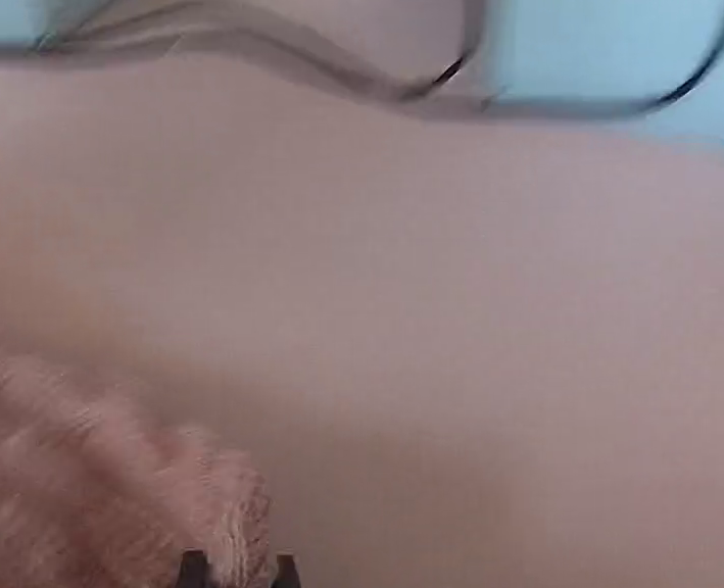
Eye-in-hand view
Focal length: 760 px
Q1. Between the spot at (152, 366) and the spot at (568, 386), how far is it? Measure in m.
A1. 0.130 meters

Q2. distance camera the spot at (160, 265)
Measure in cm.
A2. 26.0 centimeters

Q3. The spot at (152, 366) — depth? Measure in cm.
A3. 22.8 centimeters

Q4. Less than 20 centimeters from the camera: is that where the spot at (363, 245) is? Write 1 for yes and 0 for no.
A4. 0

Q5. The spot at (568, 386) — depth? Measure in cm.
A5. 23.3 centimeters

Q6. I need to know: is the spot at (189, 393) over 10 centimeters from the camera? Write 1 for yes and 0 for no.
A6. 1

